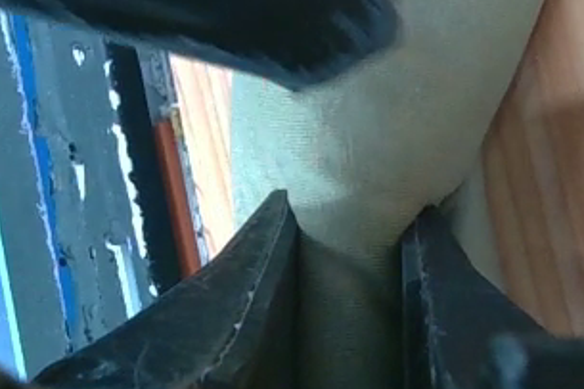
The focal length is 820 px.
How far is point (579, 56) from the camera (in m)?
0.135
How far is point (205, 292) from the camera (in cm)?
9.5
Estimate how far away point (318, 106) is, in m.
0.125
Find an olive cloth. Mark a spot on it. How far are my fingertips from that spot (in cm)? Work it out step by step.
Where the fingertips would meet: pixel (359, 217), depth ~ 14.9 cm
Olive cloth: pixel (362, 142), depth ~ 12.5 cm
Forward = object depth - fingertip depth = 12.5 - 14.9 = -2.4 cm
Right of the fingertips ~ 0.2 cm
Down from the fingertips ~ -1.4 cm
Straight-line distance = sqrt(forward**2 + right**2 + down**2) = sqrt((-2.4)**2 + 0.2**2 + (-1.4)**2) = 2.8 cm
